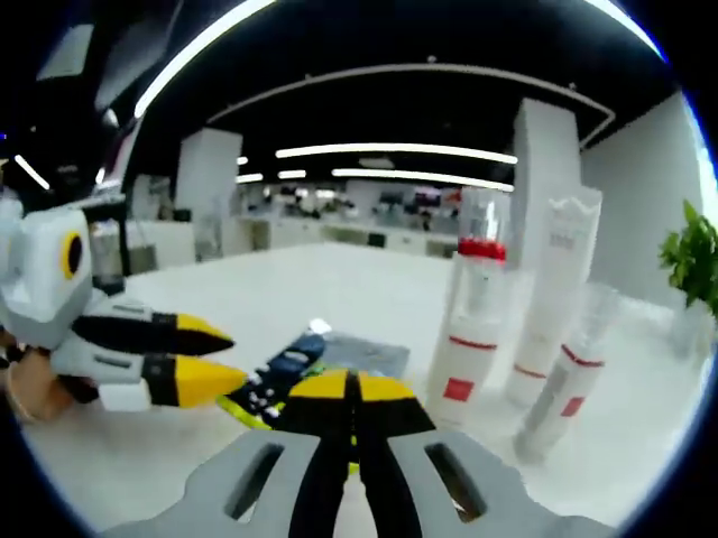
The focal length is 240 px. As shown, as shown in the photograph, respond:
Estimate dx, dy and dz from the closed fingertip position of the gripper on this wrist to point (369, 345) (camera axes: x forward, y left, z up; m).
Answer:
(0.135, -0.004, -0.033)

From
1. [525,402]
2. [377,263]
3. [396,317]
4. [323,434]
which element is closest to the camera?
[323,434]

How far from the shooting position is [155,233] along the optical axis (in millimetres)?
1412

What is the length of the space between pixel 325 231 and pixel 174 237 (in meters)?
1.70

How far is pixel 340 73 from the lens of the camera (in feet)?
7.09

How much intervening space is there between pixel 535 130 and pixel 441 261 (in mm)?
2436

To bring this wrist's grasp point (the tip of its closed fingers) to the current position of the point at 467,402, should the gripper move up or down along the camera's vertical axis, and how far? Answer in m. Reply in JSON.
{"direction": "down", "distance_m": 0.022}

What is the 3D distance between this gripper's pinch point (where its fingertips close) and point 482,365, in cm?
6.0

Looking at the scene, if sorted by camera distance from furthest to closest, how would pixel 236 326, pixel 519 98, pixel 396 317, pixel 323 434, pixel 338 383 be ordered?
pixel 519 98 > pixel 396 317 > pixel 236 326 > pixel 338 383 > pixel 323 434

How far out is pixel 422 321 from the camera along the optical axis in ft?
1.11

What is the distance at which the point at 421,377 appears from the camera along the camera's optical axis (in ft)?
0.69

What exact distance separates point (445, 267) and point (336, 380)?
744 millimetres

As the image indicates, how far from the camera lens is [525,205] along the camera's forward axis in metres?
2.07

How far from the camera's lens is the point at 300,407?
7.6cm

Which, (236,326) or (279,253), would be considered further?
(279,253)

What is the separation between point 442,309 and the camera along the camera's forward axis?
387mm

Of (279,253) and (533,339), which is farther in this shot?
(279,253)

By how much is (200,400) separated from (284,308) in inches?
9.40

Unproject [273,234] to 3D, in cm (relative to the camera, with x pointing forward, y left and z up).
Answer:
(299.6, 109.5, 44.7)

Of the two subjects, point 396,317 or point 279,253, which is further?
point 279,253

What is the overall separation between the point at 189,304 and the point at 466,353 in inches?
14.68

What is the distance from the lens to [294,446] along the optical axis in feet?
0.18

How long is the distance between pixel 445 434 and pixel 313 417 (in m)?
0.04

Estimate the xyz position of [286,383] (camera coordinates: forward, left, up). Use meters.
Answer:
(0.182, 0.060, -0.099)

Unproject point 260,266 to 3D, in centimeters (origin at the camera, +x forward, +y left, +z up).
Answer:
(57.6, 24.4, 0.6)

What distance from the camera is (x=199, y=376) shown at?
108 millimetres

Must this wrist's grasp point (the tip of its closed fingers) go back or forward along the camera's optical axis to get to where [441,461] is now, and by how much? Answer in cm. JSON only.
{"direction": "back", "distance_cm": 7.8}
